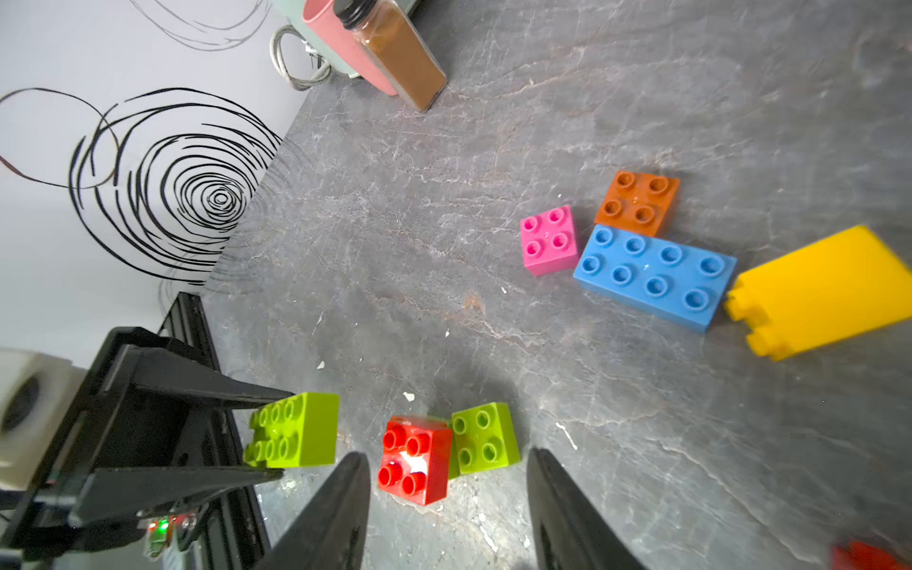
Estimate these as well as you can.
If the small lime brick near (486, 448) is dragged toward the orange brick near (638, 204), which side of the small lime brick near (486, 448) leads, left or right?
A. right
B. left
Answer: A
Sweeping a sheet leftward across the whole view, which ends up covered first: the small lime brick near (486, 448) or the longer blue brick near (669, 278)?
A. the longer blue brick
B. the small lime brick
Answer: A
